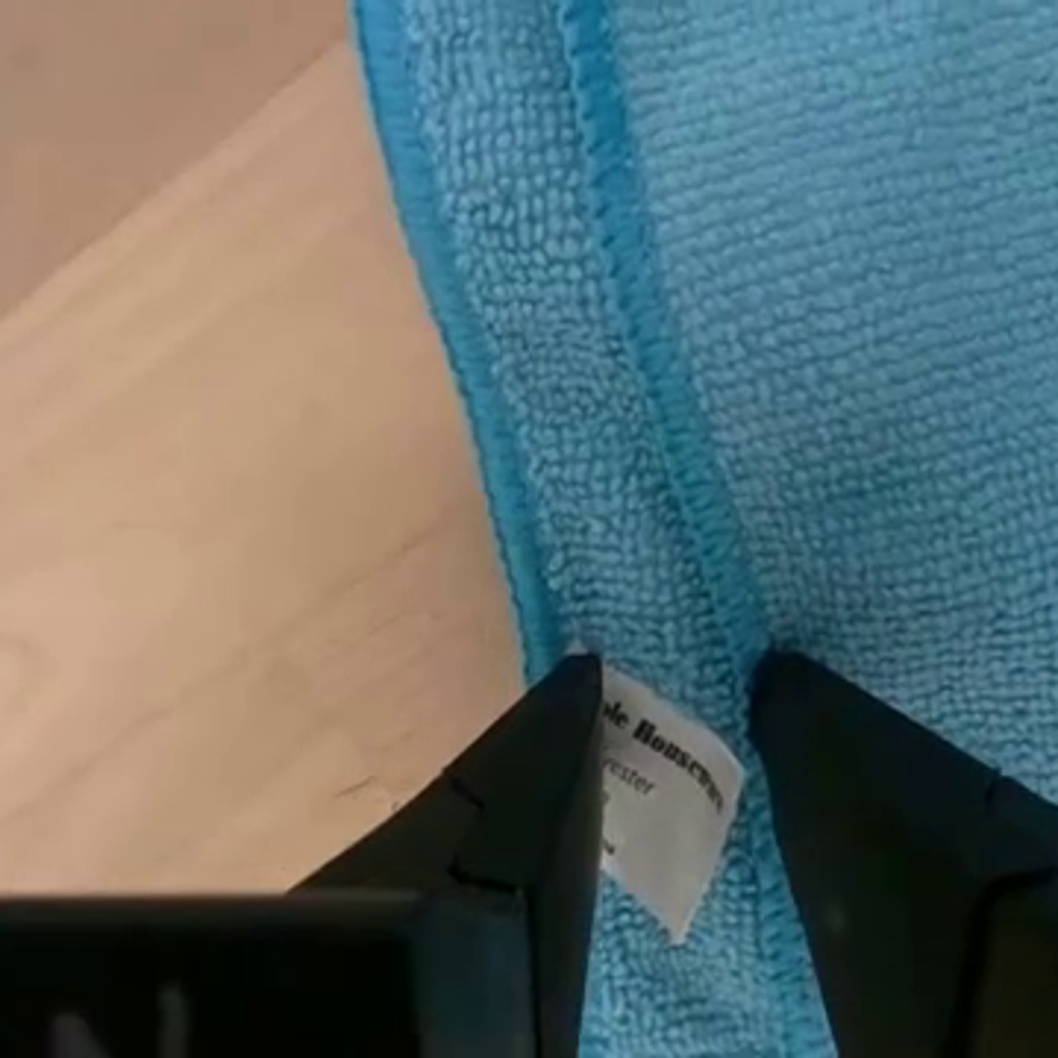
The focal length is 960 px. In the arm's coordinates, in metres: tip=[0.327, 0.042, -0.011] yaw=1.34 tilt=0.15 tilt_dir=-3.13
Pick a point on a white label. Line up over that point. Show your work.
White label: at (674, 809)
Going straight down, the gripper lands at: (675, 704)
Error right in the picture ~ 0.000 m
Error up in the picture ~ -0.011 m
Picture right, in the arm's axes = (cos(yaw), sin(yaw)) = (cos(1.34), sin(1.34)) = (0.229, 0.973)
Picture up, in the arm's axes = (-sin(yaw), cos(yaw)) = (-0.973, 0.229)
Move = error right * picture right + error up * picture up = 0.000 * (0.229, 0.973) + (-0.011) * (-0.973, 0.229) = (0.011, -0.003) m
Goal = tip + move = (0.327, 0.042) + (0.011, -0.003) = (0.338, 0.039) m
Distance to move = sqrt(0.011**2 + (-0.003)**2) = 0.011 m
Lined up already (within 0.02 m)? 0.011 < 0.02, so yes
